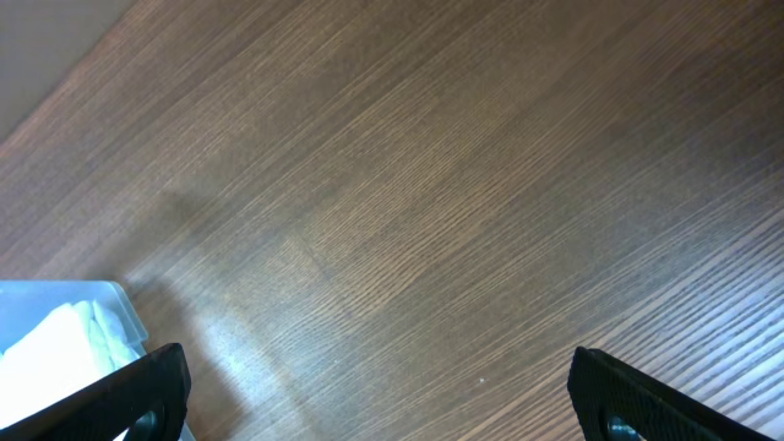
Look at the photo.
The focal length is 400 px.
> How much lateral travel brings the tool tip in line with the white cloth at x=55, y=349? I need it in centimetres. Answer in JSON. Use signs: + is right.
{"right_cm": -27.2}
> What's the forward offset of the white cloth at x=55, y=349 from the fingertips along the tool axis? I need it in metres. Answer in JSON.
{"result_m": 0.173}
